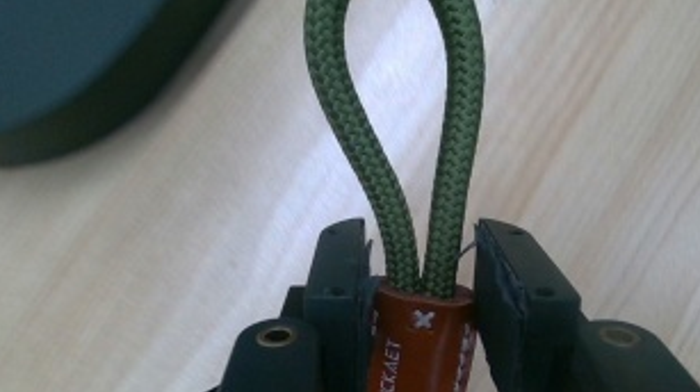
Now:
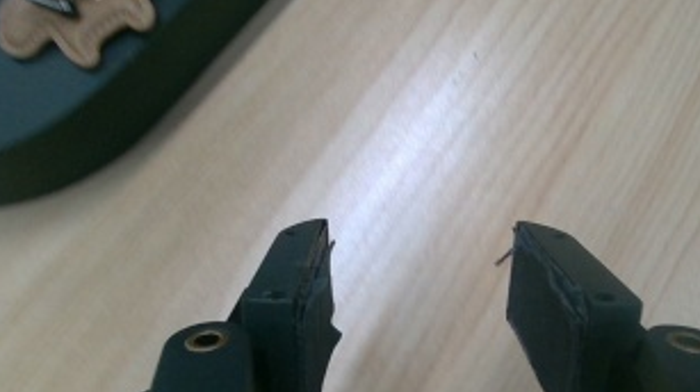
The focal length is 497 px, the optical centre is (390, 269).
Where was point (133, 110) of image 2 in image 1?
[153, 65]
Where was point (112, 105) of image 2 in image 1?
[134, 64]
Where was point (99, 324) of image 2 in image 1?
[142, 277]
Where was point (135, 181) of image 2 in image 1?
[160, 136]
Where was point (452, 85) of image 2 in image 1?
hidden
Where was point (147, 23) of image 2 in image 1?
out of view
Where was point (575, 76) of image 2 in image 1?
[594, 20]
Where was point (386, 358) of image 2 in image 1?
hidden
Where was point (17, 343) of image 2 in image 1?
[68, 294]
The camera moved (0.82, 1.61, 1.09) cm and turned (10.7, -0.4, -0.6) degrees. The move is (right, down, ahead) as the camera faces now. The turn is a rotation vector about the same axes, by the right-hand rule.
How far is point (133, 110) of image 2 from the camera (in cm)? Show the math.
Match in image 1: (153, 65)
Lens distortion: small
Corrected for the turn = (153, 65) rotated by (-10.7, 0.4, 0.6) degrees = (172, 165)
Disparity in y = 165 - 110 = 55 px
Pixels from centre = 165 - 269 = -104 px
Depth = (focal length * move down - pixels from centre * move ahead) / disparity = (497 * 1.61 - (-104) * 1.09) / 55 = (800.17 - (-113.36)) / 55 = 913.53 / 55 = 16.6 cm
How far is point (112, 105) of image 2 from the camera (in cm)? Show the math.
Match in image 1: (134, 64)
Lens distortion: small
Corrected for the turn = (134, 64) rotated by (-10.7, 0.4, 0.6) degrees = (154, 164)
Disparity in y = 164 - 105 = 59 px
Pixels from centre = 164 - 269 = -105 px
Depth = (focal length * move down - pixels from centre * move ahead) / disparity = (497 * 1.61 - (-105) * 1.09) / 59 = (800.17 - (-114.45)) / 59 = 914.62 / 59 = 15.5 cm
